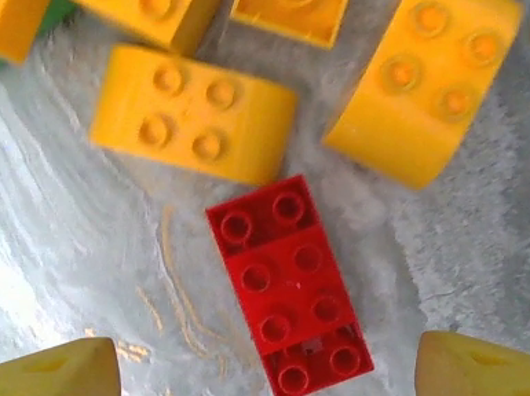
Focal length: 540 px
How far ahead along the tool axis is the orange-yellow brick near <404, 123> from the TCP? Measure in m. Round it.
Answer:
0.06 meters.
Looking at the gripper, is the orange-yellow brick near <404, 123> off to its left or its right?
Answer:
The orange-yellow brick near <404, 123>? right.
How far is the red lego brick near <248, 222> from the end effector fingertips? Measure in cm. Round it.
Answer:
That's about 7 centimeters.
